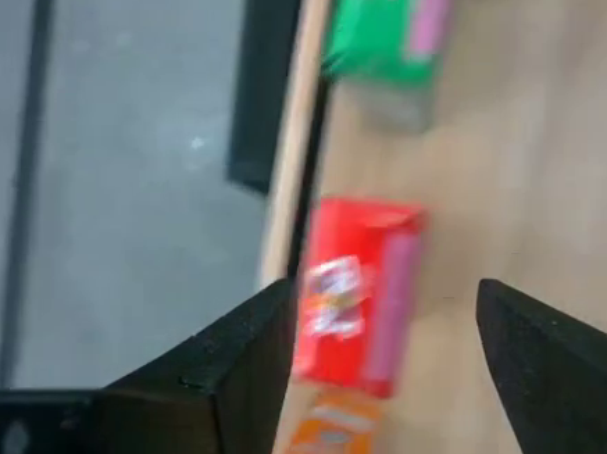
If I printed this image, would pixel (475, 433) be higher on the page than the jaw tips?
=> no
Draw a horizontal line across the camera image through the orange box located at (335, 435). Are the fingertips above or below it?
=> above
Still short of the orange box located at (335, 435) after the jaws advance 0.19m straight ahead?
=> no
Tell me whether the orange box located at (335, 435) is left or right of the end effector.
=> left
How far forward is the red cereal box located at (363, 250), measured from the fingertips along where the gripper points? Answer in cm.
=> about 5.1cm
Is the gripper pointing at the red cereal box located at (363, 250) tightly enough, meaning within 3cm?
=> yes
